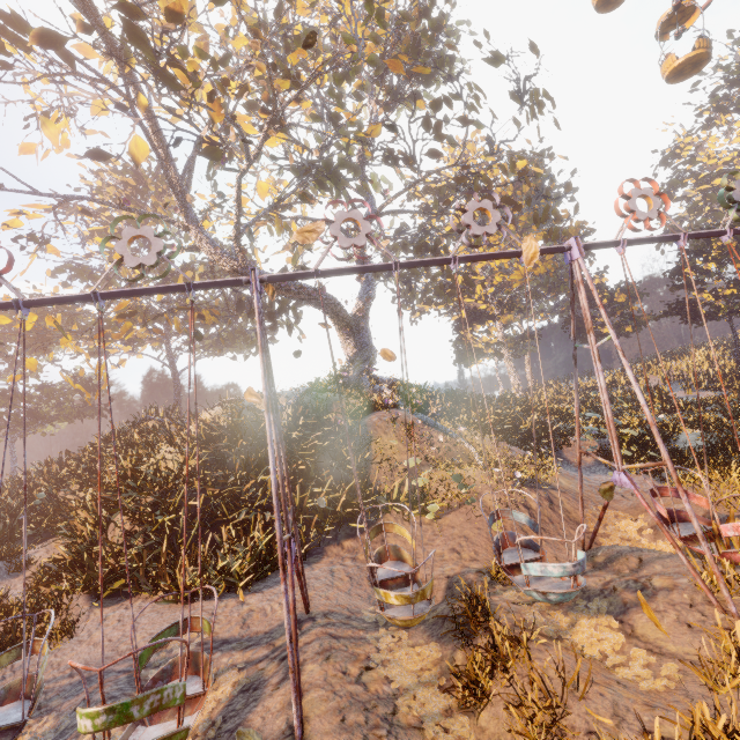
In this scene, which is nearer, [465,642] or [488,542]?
[465,642]

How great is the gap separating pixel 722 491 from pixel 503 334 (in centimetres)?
3634

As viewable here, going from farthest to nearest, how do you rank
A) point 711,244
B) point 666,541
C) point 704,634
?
1. point 711,244
2. point 666,541
3. point 704,634

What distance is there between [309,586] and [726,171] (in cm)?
6302

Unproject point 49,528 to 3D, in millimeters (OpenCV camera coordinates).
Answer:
(-14119, 6996, 16281)

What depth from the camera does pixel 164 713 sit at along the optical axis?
5.09m

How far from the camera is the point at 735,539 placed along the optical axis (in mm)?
6523

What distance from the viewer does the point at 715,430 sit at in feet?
53.0

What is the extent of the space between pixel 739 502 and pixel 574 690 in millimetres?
7959

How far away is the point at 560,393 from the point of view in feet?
127

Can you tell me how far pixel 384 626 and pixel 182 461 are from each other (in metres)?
9.06

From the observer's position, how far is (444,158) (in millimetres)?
46750

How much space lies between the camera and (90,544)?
10.4m

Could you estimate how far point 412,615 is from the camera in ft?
20.1

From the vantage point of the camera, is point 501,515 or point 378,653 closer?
point 378,653

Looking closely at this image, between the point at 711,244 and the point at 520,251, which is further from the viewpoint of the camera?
the point at 711,244

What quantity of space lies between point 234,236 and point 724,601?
18.3 metres

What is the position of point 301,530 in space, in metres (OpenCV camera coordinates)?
(-1.79, 4.17, 9.63)

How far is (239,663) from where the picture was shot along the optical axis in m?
6.27

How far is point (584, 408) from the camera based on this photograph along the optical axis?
24.1 meters

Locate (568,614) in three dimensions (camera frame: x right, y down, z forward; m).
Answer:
(3.36, 4.14, 6.26)

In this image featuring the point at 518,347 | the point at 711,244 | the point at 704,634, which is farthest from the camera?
the point at 518,347

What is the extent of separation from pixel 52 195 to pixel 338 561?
18228mm
